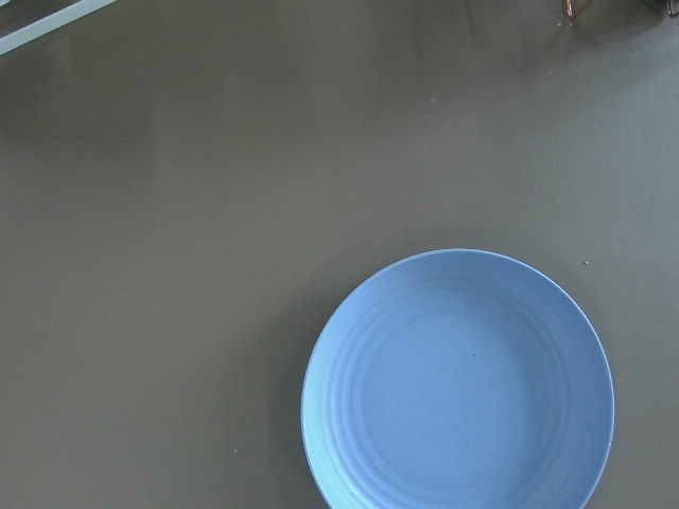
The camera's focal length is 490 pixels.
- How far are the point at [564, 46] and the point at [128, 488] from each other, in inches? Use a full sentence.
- From the point at [564, 46] to the point at [128, 488] it is 18.5 inches.
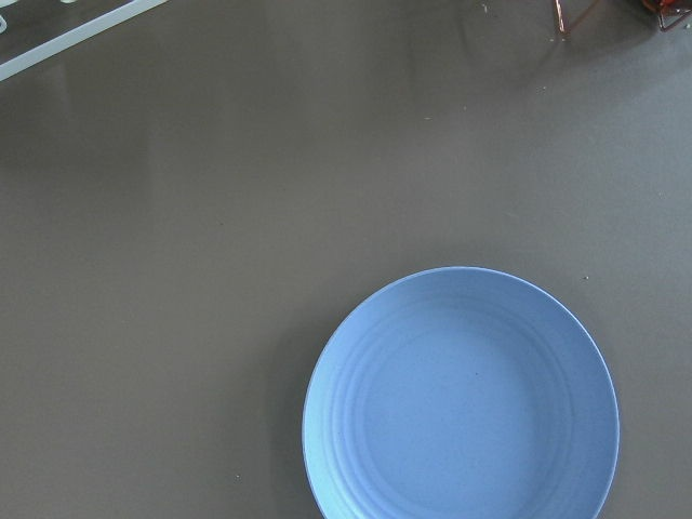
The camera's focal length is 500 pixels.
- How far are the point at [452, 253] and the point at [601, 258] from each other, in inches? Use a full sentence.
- From the point at [452, 253] to the point at [601, 258] it is 4.7 inches.
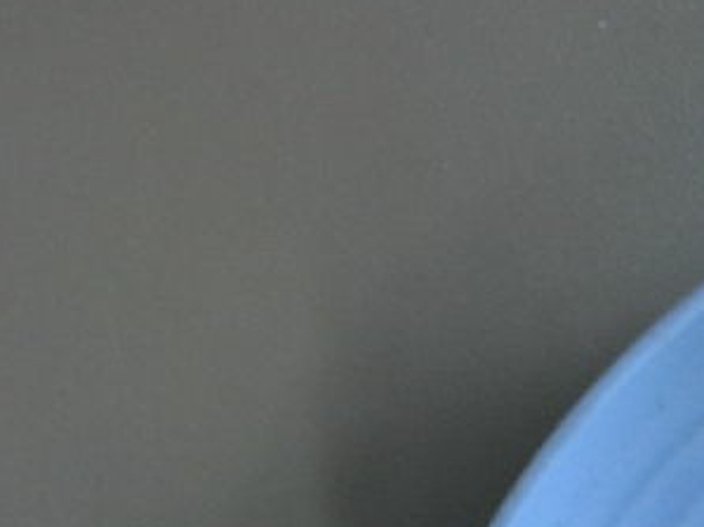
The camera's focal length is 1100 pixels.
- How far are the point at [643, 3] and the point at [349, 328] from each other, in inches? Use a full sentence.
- From the point at [643, 3] to the point at [349, 328] it is 2.7 inches.
